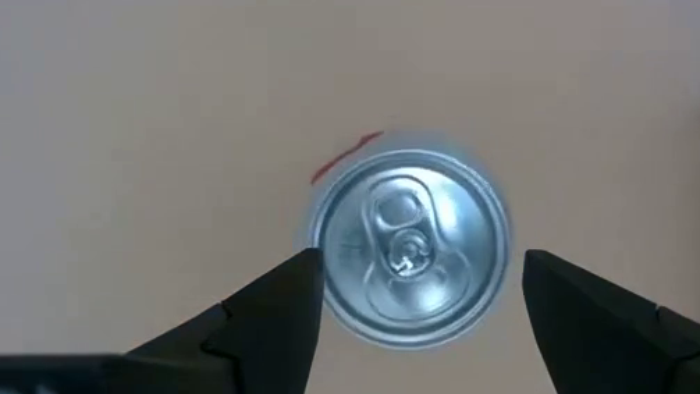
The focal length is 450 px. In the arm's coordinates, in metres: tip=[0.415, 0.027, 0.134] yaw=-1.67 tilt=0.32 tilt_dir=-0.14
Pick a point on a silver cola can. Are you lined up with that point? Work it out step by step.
Silver cola can: at (411, 248)
Where the gripper would land: (422, 259)
Error right in the image ~ -0.003 m
Error up in the image ~ 0.003 m
Image right, in the arm's axes = (cos(yaw), sin(yaw)) = (cos(-1.67), sin(-1.67)) = (-0.099, -0.995)
Image up, in the arm's axes = (-sin(yaw), cos(yaw)) = (0.995, -0.099)
Move = error right * image right + error up * image up = -0.003 * (-0.099, -0.995) + 0.003 * (0.995, -0.099) = (0.003, 0.003) m
Goal = tip + move = (0.415, 0.027) + (0.003, 0.003) = (0.418, 0.030) m
Length of the move = sqrt(0.003**2 + 0.003**2) = 0.004 m
Lined up (within 0.02 m)? 0.004 < 0.02, so yes
